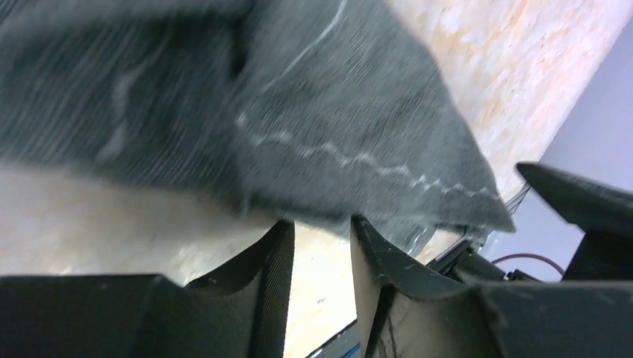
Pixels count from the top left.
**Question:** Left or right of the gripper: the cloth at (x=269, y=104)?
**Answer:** left

